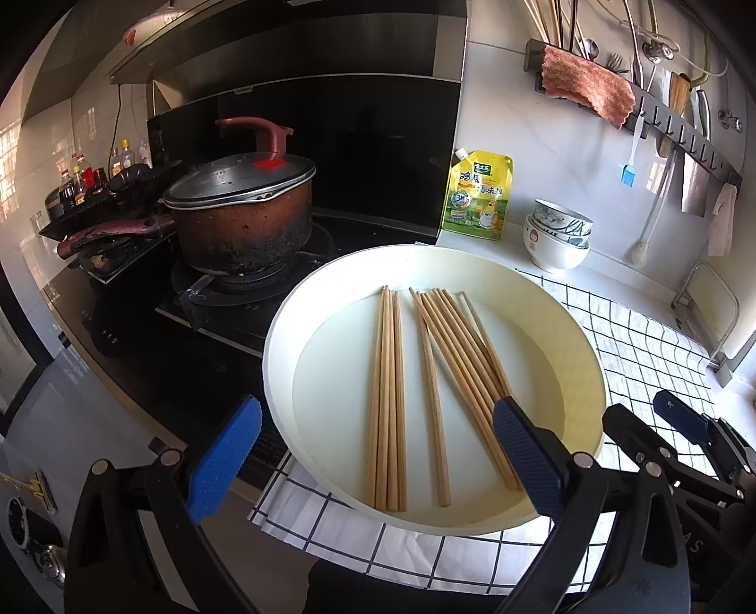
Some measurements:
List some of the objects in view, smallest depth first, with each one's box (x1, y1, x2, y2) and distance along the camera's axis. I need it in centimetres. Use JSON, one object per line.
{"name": "wooden chopstick", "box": [375, 286, 391, 511], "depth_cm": 17.3}
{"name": "wooden chopstick", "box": [387, 293, 398, 512], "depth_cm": 17.9}
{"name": "wooden chopstick", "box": [417, 304, 451, 507], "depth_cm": 18.3}
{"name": "wooden chopstick", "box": [366, 286, 387, 507], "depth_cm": 22.5}
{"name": "wooden chopstick", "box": [410, 288, 520, 490], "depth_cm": 22.7}
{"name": "wooden chopstick", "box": [421, 293, 494, 423], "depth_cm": 23.6}
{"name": "brown cooking pot", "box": [164, 117, 316, 274], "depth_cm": 25.3}
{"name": "wooden chopstick", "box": [430, 290, 502, 410], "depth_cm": 26.2}
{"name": "white bowl", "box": [263, 245, 608, 535], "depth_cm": 26.9}
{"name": "black gas stove", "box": [156, 213, 435, 357], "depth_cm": 32.9}
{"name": "white bowl", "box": [533, 199, 593, 237], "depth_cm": 38.7}
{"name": "white bowl", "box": [529, 214, 590, 248], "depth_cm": 39.7}
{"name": "white bowl", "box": [524, 215, 590, 273], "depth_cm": 43.1}
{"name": "yellow seasoning pouch", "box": [442, 149, 513, 240], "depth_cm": 50.6}

